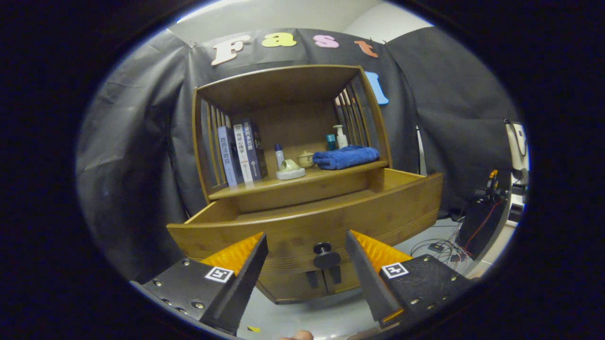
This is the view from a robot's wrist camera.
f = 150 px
farther from camera: the spot at [292, 75] or the small lidded pot @ [305, 159]?

small lidded pot @ [305, 159]

Camera distance of the wooden cabinet @ [288, 141] (cm)? Round it.

72

In this image, which is closer: the teal container @ [330, 141] or the spot at [227, 155]?

spot at [227, 155]

Can you tell how far the spot at [204, 98] is from the camera (cm)? Round it.

40

Depth comparison between the spot at [303, 140] and the spot at [418, 168]: which is farther?

spot at [418, 168]

The wooden cabinet @ [288, 141] from the teal container @ [330, 141], distance (cm)? Round it.

20

Is distance camera to the spot at [313, 119] smaller than 100 cm? (yes/no)

yes

what depth is the spot at [231, 81] at
(in cm) Round it.

37

